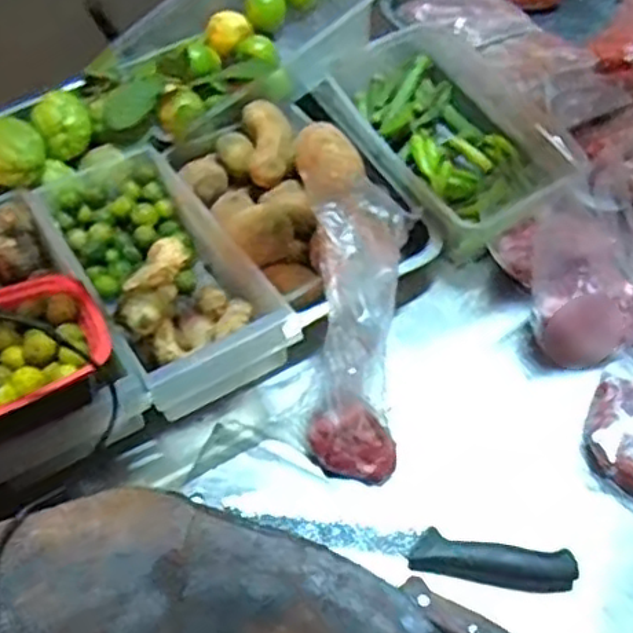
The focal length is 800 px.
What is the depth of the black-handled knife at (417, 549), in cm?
64.6
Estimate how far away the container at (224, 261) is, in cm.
71.9
